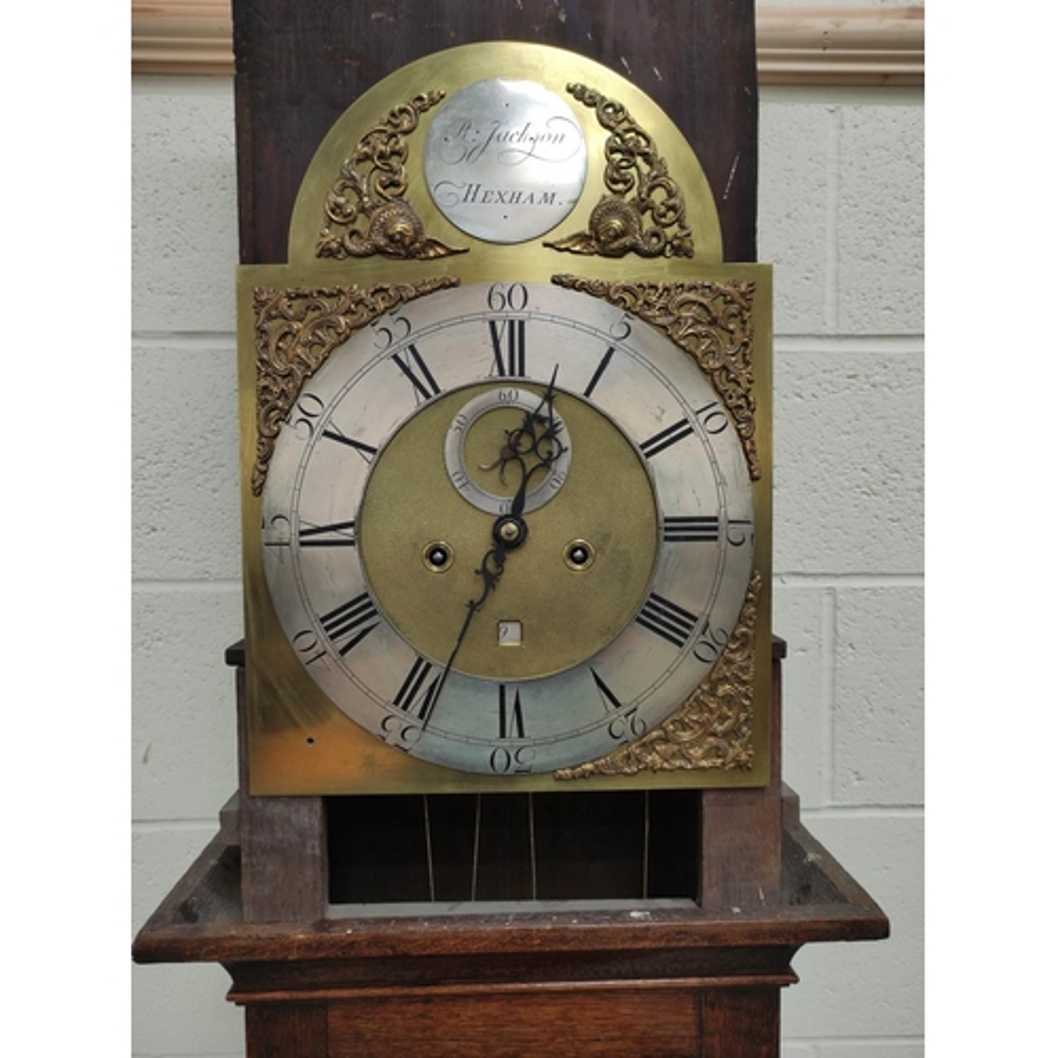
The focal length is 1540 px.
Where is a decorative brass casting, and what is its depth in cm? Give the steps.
Position in the image: (309, 343)
Endpoints: (250, 487), (441, 276)
Size in the image = √((441 − 250)² + (487 − 276)²) = 285 px
Real size ≈ 16.4 cm
Depth = focal length × real size ÷ size in the image = 1540 × 16.4 ÷ 285 = 88.6 cm
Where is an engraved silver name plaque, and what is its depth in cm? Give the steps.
Position in the image: (506, 159)
Endpoints: (477, 81), (534, 238)
Size in the image = √((534 − 477)² + (238 − 81)²) = 167 px
Real size ≈ 9.6 cm
Depth = focal length × real size ÷ size in the image = 1540 × 9.6 ÷ 167 = 88.5 cm
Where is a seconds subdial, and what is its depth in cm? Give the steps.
Position in the image: (513, 455)
Endpoints: (451, 481), (561, 417)
Size in the image = √((561 − 451)² + (481 − 417)²) = 127 px
Real size ≈ 7.4 cm
Depth = focal length × real size ÷ size in the image = 1540 × 7.4 ÷ 127 = 89.7 cm
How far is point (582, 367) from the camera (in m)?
0.90
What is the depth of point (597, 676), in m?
0.90
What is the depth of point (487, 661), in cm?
89.7
